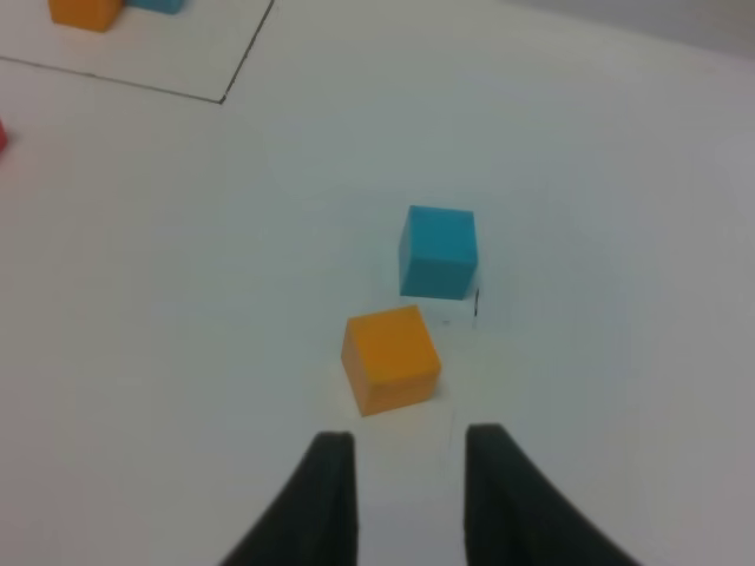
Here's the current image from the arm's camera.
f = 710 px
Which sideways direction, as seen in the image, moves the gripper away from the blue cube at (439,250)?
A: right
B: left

B

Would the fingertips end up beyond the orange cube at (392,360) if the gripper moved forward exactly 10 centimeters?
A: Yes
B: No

B

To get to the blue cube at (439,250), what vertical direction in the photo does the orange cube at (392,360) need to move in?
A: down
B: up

B

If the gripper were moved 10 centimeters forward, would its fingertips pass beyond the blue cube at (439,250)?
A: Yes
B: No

B

